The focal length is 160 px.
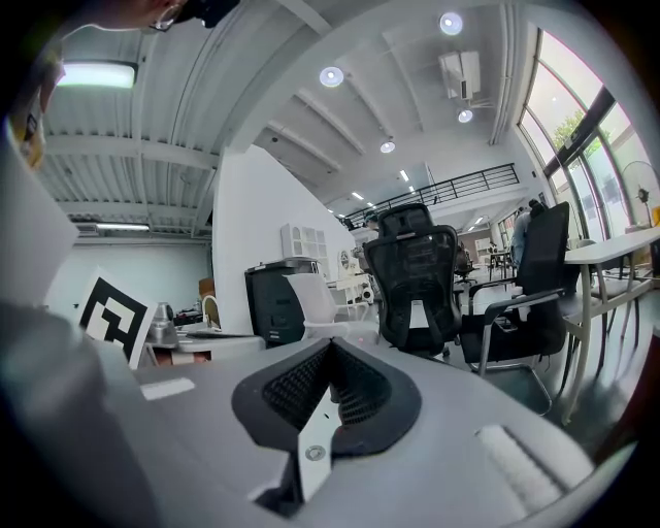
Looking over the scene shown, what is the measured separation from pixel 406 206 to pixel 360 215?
6517mm

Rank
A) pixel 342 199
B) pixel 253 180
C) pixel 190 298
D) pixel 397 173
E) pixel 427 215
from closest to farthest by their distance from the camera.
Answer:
pixel 427 215
pixel 253 180
pixel 190 298
pixel 397 173
pixel 342 199

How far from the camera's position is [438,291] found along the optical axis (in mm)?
752

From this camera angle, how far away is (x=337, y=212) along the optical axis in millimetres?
7806

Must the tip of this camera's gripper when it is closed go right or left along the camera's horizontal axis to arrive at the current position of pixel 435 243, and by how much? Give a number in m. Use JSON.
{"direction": "right", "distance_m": 0.526}

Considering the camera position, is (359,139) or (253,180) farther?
(359,139)

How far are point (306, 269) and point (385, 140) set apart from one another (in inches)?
238.94

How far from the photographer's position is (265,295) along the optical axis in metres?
1.228

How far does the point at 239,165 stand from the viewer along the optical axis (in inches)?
53.07

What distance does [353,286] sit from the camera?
3.230 metres

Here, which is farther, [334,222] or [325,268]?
[334,222]

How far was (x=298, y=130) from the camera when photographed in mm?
4062

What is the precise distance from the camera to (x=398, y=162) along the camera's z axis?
4899 mm

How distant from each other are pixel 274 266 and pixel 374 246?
2.521ft

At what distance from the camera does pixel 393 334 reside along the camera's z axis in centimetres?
82.6

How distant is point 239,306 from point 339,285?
181.9cm

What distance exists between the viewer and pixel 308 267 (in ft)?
4.528

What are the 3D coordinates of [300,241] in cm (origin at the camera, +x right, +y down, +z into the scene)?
(-58.0, -37.8, 284.2)

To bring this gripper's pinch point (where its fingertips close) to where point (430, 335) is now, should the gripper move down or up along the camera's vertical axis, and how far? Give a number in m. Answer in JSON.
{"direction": "down", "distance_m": 0.337}

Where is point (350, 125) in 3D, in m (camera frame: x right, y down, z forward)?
(0.592, -4.445, 4.075)

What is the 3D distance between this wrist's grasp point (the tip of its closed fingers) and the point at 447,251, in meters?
0.826

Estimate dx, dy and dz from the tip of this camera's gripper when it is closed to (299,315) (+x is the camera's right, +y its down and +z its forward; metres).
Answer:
(-0.235, 0.345, 1.016)

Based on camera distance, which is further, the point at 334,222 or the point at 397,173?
the point at 397,173

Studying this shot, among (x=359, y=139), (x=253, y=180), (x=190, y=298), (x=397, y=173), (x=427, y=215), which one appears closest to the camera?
(x=427, y=215)

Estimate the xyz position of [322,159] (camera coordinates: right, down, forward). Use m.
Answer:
(-0.370, -3.975, 5.371)

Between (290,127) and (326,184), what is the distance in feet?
10.183

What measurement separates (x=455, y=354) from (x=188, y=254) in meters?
5.373
